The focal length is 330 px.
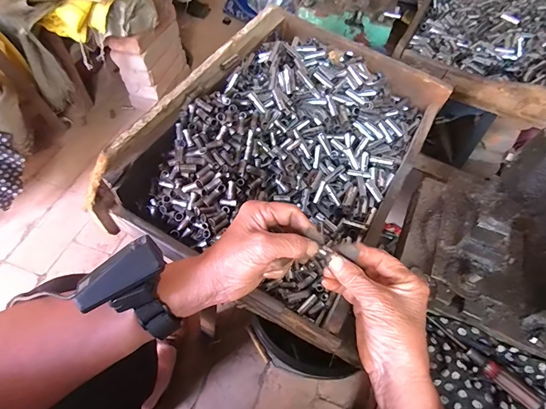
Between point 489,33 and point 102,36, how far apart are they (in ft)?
3.087

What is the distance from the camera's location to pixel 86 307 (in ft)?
0.874

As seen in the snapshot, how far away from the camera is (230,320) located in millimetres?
814

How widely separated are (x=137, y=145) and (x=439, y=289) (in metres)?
0.442

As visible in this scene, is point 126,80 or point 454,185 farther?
point 126,80

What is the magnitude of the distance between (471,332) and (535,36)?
670 millimetres

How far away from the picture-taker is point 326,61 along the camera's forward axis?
22.20 inches

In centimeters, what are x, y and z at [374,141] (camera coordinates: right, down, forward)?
(17.4, -10.8, 55.9)

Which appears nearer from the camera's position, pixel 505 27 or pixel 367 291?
pixel 367 291

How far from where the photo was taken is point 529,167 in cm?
32.7

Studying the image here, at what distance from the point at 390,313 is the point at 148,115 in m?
0.376

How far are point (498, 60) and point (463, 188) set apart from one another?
37.0 cm

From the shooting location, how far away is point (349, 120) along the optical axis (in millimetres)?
554

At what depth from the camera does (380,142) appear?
1.844ft

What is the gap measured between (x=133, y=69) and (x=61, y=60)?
0.226 m

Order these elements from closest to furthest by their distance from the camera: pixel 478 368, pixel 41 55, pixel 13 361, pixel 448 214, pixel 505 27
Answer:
1. pixel 13 361
2. pixel 478 368
3. pixel 448 214
4. pixel 505 27
5. pixel 41 55

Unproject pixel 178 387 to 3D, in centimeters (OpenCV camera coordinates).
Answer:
(-20.6, 39.7, 74.0)

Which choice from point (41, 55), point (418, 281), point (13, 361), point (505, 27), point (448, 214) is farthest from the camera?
point (41, 55)

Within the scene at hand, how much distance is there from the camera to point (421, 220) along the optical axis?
1.656 ft

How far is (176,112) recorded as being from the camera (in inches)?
18.48

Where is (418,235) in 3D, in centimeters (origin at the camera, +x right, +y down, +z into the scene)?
(21.7, 4.5, 49.4)

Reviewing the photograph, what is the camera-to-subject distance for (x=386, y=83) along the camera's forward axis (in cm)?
60.0
